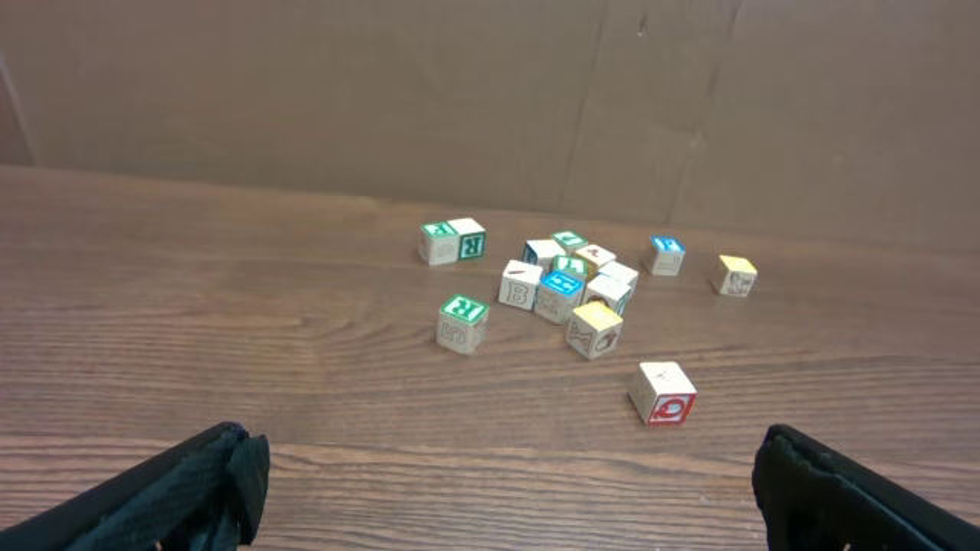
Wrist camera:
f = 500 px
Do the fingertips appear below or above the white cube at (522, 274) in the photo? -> Below.
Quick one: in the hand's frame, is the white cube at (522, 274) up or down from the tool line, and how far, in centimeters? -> 11.5 centimeters down.
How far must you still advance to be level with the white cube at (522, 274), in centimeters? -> About 31.5 centimeters.
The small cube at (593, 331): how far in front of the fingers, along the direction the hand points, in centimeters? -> About 25.2 centimeters.
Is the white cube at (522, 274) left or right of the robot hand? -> Right.
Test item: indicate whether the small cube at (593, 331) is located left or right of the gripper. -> Right.
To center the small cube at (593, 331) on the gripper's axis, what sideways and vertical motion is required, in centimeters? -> 7.7 centimeters right / 13.3 centimeters down.
